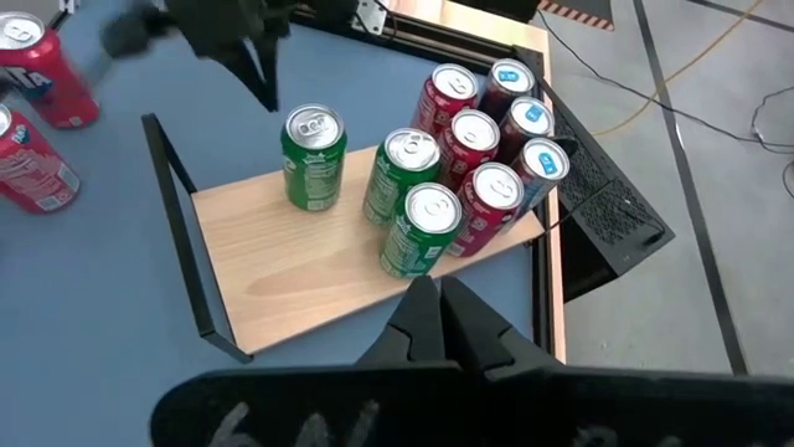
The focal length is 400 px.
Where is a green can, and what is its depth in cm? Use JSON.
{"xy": [314, 158], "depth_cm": 38.4}
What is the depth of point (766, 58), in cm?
282.5
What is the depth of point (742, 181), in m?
2.185
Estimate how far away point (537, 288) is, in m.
0.545
